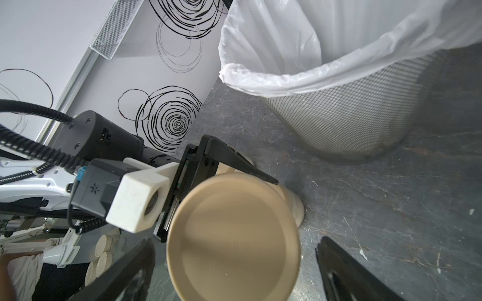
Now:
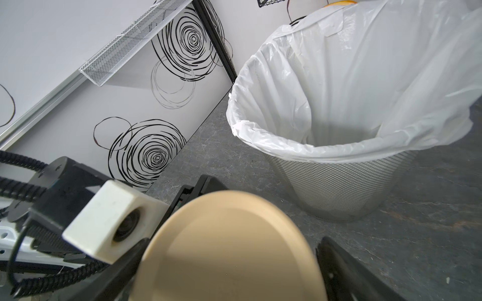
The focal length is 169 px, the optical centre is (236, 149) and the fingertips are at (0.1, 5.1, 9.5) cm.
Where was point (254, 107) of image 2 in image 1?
[247, 50]
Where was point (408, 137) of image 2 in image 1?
[393, 41]
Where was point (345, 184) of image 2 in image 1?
[342, 117]
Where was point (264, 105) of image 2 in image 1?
[262, 46]
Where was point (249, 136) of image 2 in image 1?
[233, 79]
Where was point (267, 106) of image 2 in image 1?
[267, 47]
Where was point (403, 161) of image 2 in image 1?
[407, 78]
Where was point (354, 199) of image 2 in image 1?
[362, 135]
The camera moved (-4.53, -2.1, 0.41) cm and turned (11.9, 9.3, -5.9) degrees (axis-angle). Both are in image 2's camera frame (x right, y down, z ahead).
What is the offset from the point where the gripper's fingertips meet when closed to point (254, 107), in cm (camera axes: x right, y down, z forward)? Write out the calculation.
In image 1: (247, 50)
Lens distortion: small
Corrected for the turn = (247, 50) rotated by (-11.9, -9.3, 5.9) degrees = (227, 93)
Shift in x = 227 − 254 = -27 px
Pixels from centre = 227 − 236 = -9 px
Depth = (focal length × move right − pixels from centre × move ahead) ÷ shift = (169 × (-4.53) − (-9) × 0.41) ÷ (-27) = (-765.57 − (-3.69)) ÷ (-27) = -761.88 ÷ (-27) = 28.2 cm
Right of the camera ≈ 3.1 cm
Down from the camera ≈ -6.6 cm
From the fingertips = (right, down, depth) − fingertips = (3.1, -6.6, 28.2) − (0.1, 5.1, 9.5) = (3.0, -11.7, 18.7) cm
If I closed now, would that point be between the fingertips? no
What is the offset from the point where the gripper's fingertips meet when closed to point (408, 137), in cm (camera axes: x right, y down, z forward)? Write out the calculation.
In image 1: (393, 41)
Lens distortion: small
Corrected for the turn = (393, 41) rotated by (-11.9, -9.3, 5.9) degrees = (344, 106)
Shift in x = 344 − 408 = -64 px
Pixels from centre = 344 − 236 = 108 px
Depth = (focal length × move right − pixels from centre × move ahead) ÷ shift = (169 × (-4.53) − 108 × 0.41) ÷ (-64) = (-765.57 − 44.28) ÷ (-64) = -809.85 ÷ (-64) = 12.7 cm
Right of the camera = (x − centre x) × depth ÷ focal length = (408 − 236) × 12.7 ÷ 169 = 12.9 cm
Down from the camera = (y − centre y) × depth ÷ focal length = (137 − 149) × 12.7 ÷ 169 = -0.9 cm
From the fingertips = (right, down, depth) − fingertips = (12.9, -0.9, 12.7) − (0.1, 5.1, 9.5) = (12.8, -6.0, 3.2) cm
If I closed now, would that point be between the fingertips? no
